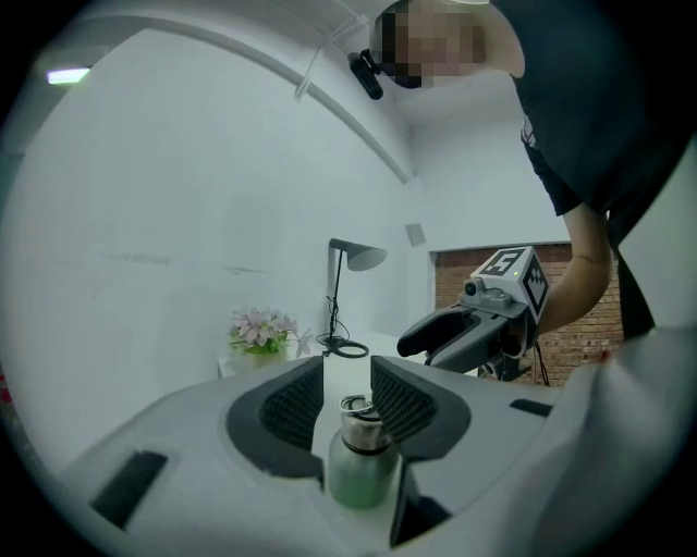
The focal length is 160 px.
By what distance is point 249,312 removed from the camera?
344 mm

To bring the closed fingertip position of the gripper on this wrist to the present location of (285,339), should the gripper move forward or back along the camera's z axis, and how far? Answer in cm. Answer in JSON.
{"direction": "forward", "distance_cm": 24.5}

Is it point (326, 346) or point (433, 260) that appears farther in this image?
point (433, 260)

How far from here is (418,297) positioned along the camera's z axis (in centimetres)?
144.0

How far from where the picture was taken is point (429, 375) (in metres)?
0.072

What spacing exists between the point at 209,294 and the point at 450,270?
1.760 metres

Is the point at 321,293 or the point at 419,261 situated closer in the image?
the point at 321,293

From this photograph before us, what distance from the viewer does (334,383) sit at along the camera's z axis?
1.284 feet

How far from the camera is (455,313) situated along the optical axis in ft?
0.622

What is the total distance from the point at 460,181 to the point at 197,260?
1977mm

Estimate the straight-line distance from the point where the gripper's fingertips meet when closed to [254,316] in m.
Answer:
0.326

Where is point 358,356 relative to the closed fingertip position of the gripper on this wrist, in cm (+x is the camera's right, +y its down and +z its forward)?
(2.9, 23.6, 46.2)

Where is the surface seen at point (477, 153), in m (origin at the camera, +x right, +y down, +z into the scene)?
(1.272, -1.234, 1.133)

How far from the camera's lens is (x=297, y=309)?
2.045 feet

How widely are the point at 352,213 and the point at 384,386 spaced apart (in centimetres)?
89.6

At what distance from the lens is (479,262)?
1273mm

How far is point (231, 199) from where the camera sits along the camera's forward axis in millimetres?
437

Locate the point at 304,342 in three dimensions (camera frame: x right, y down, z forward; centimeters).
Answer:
(-10.6, 15.3, 36.9)

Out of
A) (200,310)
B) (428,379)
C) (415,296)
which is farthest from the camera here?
(415,296)

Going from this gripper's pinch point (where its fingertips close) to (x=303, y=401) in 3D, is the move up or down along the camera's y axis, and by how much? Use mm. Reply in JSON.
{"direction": "down", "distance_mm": 23}

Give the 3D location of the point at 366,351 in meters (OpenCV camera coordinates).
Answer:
(0.070, 0.296, 0.621)

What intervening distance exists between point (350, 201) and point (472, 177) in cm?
132.2

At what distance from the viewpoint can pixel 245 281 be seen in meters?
0.480

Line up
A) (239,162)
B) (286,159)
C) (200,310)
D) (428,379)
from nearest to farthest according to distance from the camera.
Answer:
(428,379) → (200,310) → (239,162) → (286,159)

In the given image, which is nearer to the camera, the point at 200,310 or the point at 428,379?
the point at 428,379

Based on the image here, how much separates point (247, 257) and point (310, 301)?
0.997 ft

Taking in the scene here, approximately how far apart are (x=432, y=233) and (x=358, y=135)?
106.4cm
